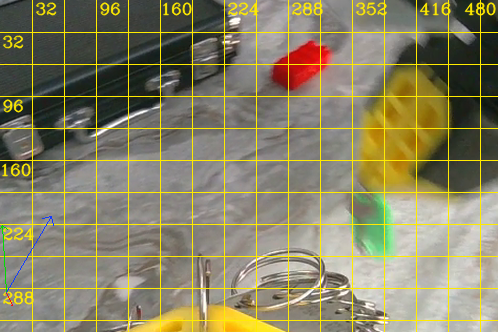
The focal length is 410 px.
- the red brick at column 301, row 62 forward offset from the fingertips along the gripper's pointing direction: 38 cm
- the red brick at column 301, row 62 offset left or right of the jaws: 11 cm to the right
